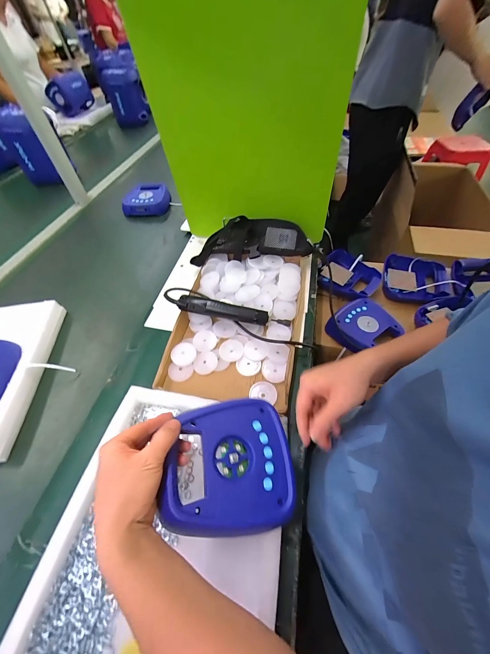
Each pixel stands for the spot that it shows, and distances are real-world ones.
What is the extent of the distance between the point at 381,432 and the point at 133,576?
0.969 ft

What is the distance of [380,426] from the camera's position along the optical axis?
1.037 feet

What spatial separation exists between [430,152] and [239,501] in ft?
7.896

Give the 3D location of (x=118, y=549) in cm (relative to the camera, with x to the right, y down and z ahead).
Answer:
(-11.7, 20.6, 23.3)

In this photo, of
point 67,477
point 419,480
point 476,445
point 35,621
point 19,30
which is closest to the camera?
point 476,445

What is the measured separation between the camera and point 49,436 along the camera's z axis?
18.92 inches

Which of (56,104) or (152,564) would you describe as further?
(56,104)

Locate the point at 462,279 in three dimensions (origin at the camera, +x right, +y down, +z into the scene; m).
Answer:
(0.644, -0.141, 0.746)

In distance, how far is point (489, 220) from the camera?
42.52 inches

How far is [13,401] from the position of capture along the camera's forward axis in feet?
1.551

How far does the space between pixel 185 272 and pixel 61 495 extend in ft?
1.777

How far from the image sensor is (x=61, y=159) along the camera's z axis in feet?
2.796

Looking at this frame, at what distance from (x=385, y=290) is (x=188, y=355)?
61.3cm

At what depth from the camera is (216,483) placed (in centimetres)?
31.2

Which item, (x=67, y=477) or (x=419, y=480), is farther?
(x=67, y=477)

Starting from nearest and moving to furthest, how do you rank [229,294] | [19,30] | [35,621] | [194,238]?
[35,621] → [229,294] → [194,238] → [19,30]

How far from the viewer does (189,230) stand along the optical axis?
80.0cm

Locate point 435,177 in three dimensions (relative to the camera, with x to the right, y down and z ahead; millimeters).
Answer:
(988, -773, 1308)

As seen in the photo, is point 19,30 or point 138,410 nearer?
point 138,410

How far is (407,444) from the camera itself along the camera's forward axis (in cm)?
25.9

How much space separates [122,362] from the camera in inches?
21.36

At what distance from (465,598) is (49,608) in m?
0.438

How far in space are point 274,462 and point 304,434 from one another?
0.181ft
